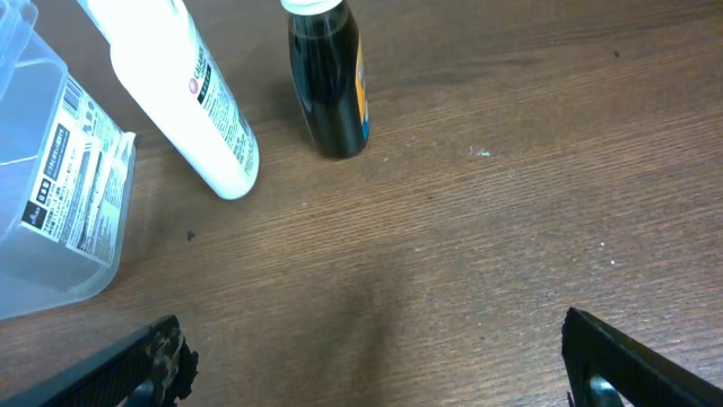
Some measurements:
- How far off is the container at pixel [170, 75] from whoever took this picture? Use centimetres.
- approx. 14.7 centimetres
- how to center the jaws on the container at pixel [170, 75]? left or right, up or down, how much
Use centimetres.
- left: 7.6 centimetres, up: 5.7 centimetres
